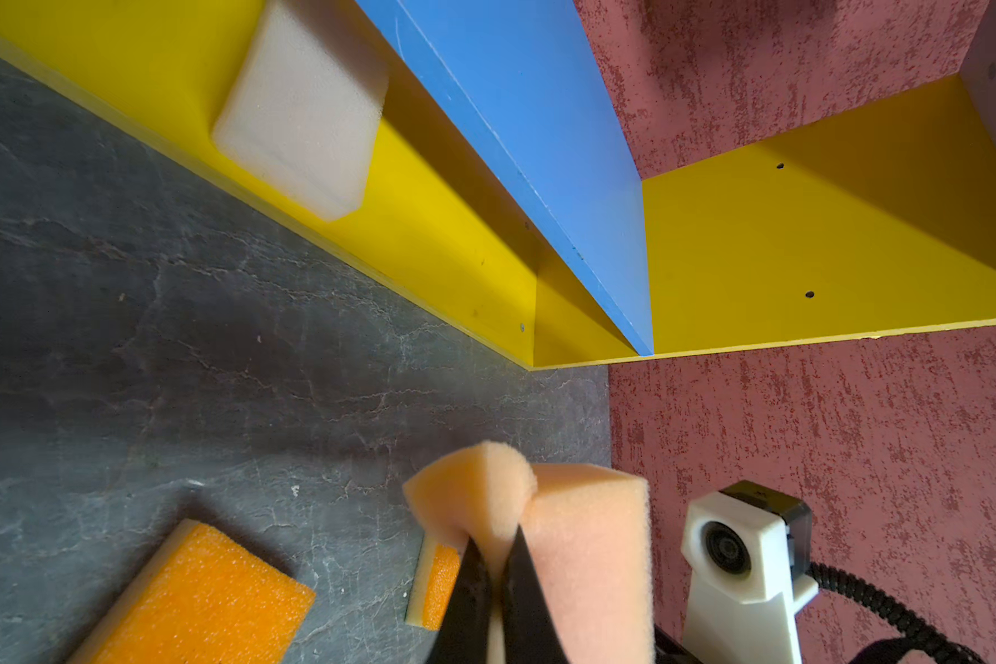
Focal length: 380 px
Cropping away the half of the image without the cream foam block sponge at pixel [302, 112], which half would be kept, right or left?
left

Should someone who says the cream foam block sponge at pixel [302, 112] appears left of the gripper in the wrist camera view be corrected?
no

